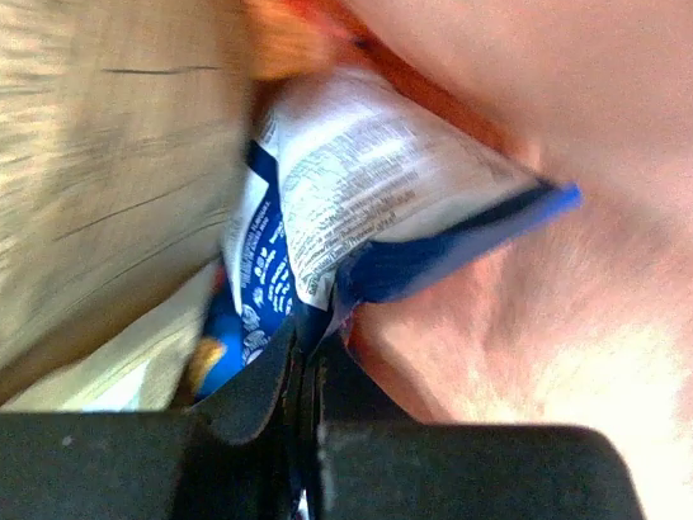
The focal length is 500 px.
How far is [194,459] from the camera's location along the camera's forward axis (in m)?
0.039

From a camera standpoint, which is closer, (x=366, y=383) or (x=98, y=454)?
(x=98, y=454)

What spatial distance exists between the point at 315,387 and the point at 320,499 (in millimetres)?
57

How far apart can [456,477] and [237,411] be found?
0.167 ft

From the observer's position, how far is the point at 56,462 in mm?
32

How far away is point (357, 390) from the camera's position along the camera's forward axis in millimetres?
86

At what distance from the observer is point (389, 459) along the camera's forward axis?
0.105 feet

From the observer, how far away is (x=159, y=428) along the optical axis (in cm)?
3.4

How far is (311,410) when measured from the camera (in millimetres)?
79

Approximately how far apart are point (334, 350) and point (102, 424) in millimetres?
75

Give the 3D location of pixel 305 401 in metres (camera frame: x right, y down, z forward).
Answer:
(-0.007, 0.024, 0.084)

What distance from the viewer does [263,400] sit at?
0.081 m

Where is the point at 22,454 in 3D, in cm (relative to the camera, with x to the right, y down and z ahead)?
(-2.2, 1.3, 3.2)

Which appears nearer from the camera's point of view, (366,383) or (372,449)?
(372,449)

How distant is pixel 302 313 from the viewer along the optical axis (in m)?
0.122
